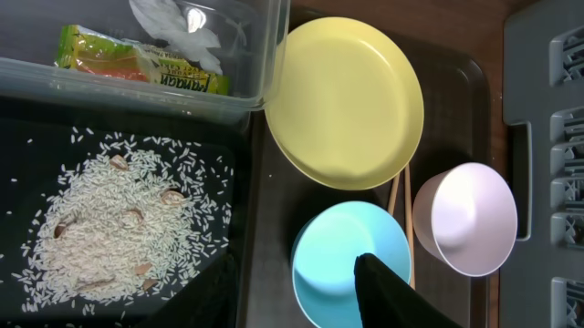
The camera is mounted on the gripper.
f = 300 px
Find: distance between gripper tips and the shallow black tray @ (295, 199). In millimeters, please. Around 208 millimeters.
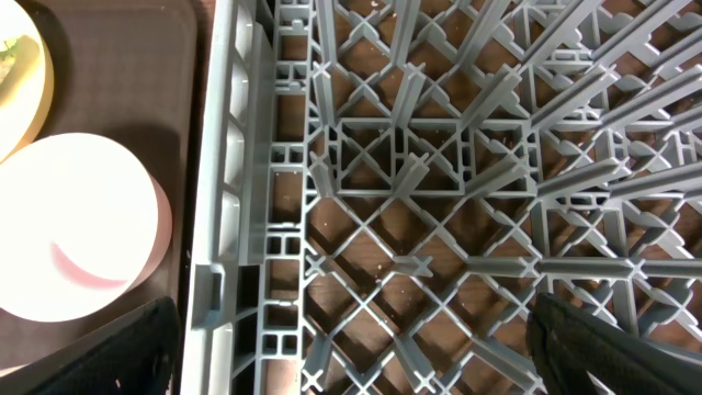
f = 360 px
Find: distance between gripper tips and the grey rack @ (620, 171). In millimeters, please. Around 177 millimeters.
